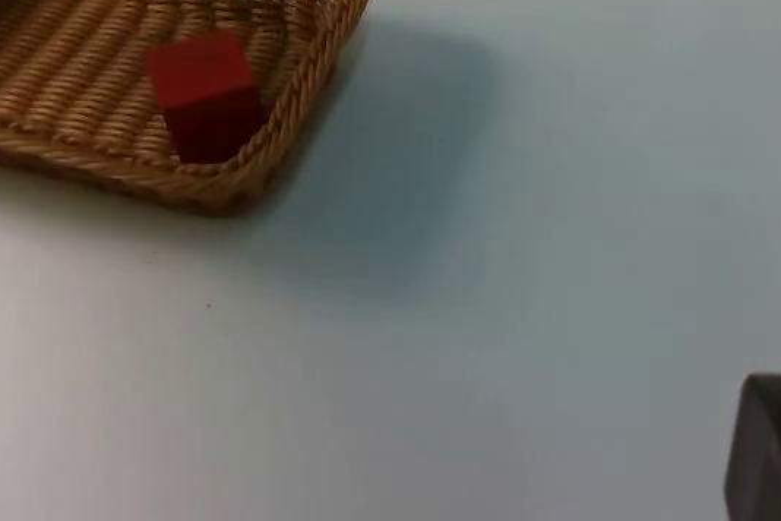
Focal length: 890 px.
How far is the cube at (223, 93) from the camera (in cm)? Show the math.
Real size ≈ 5.1 cm
Edge pixels: (163, 114), (257, 82)
Size in pixels = sqrt((257 - 163)^2 + (114 - 82)^2) = 99 px
Distance from the camera = focal length * real size / size in pixels = 890 * 5.1 / 99 = 45.8 cm
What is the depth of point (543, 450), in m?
0.40
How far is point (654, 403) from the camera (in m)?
0.41
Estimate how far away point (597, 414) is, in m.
0.41
